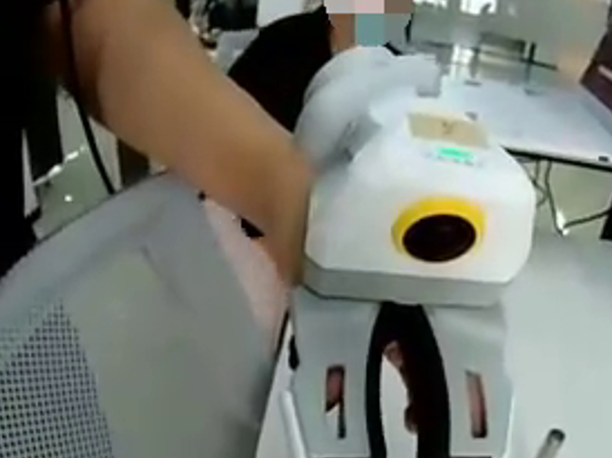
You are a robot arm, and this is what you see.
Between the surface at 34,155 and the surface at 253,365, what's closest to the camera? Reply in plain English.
Weighing the surface at 34,155 against the surface at 253,365 for camera distance, the nearer is the surface at 253,365.
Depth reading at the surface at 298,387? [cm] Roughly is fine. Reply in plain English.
The range from the camera to the surface at 298,387 is 15 cm.
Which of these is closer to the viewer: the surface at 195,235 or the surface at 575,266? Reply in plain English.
The nearer to the camera, of the surface at 195,235 and the surface at 575,266, is the surface at 195,235.
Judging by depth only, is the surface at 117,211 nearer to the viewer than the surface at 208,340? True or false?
True.
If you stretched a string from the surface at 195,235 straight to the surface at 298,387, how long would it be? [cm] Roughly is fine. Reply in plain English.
Going straight from the surface at 195,235 to the surface at 298,387 covers 20 cm.
